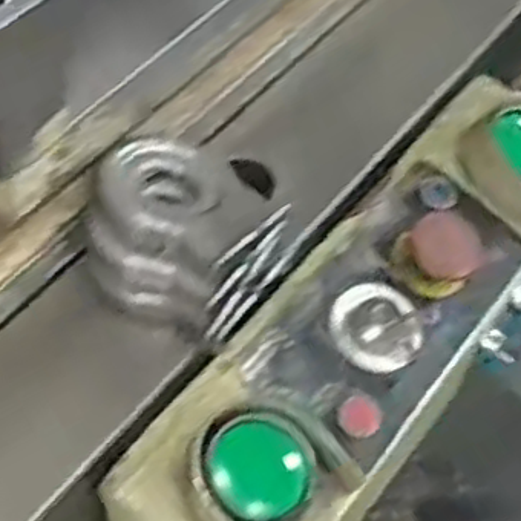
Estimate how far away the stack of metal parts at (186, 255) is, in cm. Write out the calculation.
Opposite edges: (189, 143), (189, 341)
Actual size ≈ 13.8 cm
Size in pixels = 341 - 143 = 198 px
Focal length ≈ 930 px
Distance = focal length × actual size / size in pixels = 930 × 13.8 / 198 = 64.8 cm
